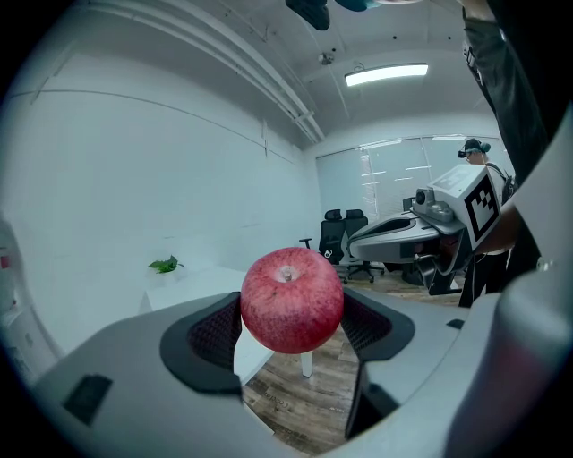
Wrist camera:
(1) Need the closer of the spot at (179,292) and the apple at (292,300) to the camera. Tell me briefly.
Solution: The apple at (292,300), by the look of it.
(2) depth from camera for the spot at (278,112)
Tell me briefly.
Solution: 2.15 m.
(3) Judging by depth only, is the spot at (357,139) nearer to the viewer than the spot at (235,152)? Reply YES or NO.
Solution: NO
(4) Find the distance between the spot at (393,173) and the camera. Tell me briefly.
Solution: Maybe 2.05 m.
